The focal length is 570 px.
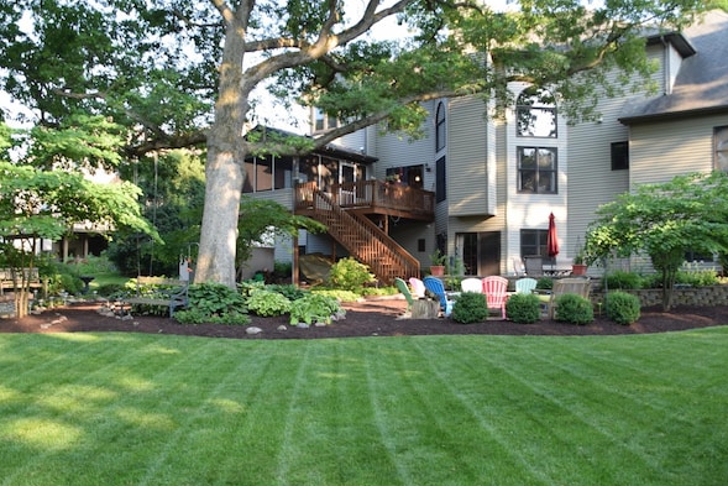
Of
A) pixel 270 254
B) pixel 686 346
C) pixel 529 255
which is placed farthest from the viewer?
pixel 270 254

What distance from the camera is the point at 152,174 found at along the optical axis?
19537mm

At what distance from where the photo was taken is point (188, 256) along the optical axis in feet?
55.2

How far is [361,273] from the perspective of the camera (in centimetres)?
1782

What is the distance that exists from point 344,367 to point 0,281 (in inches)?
381

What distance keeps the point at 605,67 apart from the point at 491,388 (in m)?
13.6

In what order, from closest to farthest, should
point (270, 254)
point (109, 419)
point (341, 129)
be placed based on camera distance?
1. point (109, 419)
2. point (341, 129)
3. point (270, 254)

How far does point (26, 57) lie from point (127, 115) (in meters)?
5.22

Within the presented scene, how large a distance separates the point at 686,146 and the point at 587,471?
713 inches

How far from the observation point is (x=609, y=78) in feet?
67.9

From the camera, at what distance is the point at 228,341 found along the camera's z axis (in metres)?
8.84

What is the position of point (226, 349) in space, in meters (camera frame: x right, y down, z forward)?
(-1.93, 1.50, 8.12)

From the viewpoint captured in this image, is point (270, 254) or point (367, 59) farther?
point (270, 254)

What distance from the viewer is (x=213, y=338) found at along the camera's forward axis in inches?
362

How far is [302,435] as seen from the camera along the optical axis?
14.2ft

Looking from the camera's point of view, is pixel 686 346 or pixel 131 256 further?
pixel 131 256

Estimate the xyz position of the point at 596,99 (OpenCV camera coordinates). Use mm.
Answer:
(6835, -4216, 16728)

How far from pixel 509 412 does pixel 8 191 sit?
885 cm

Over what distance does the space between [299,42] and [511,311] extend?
8.98m

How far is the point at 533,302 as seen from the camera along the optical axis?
10.6 meters

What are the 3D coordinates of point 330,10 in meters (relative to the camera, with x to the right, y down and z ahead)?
(-0.89, -6.22, 15.37)

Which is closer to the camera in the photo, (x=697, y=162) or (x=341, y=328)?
(x=341, y=328)

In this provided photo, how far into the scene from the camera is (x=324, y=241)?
26261 millimetres
